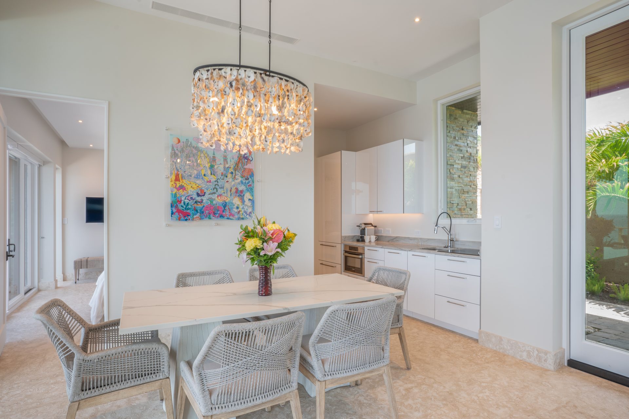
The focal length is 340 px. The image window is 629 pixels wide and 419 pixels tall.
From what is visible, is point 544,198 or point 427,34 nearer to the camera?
point 544,198

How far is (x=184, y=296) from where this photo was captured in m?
2.24

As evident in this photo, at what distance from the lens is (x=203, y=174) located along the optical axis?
3496 mm

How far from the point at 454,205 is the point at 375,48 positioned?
2.18 meters

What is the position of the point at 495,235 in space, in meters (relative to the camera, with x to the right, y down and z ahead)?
(1.72, 0.25, 3.25)

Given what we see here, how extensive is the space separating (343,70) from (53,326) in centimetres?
389

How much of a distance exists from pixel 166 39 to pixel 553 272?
411 centimetres

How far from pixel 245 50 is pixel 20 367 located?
11.7 feet

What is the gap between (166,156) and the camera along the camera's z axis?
11.0ft

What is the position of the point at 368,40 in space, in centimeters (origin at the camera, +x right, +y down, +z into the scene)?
(59, -185, 376)

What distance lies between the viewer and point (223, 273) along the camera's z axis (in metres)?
2.94

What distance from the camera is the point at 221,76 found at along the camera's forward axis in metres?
2.06

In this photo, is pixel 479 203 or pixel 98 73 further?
pixel 479 203

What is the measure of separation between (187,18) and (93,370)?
10.3 ft

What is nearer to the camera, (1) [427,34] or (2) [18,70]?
(2) [18,70]

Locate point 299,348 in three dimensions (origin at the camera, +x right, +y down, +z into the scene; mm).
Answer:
(-75, 699, 1727)

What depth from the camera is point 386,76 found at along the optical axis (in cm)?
464

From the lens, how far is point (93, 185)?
739cm

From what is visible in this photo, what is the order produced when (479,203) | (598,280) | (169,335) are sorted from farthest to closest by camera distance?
(479,203) > (169,335) > (598,280)

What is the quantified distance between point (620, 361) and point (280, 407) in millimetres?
2585

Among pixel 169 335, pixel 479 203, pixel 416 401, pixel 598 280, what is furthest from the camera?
pixel 479 203

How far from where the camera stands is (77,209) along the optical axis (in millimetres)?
7359

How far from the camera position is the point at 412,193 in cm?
468
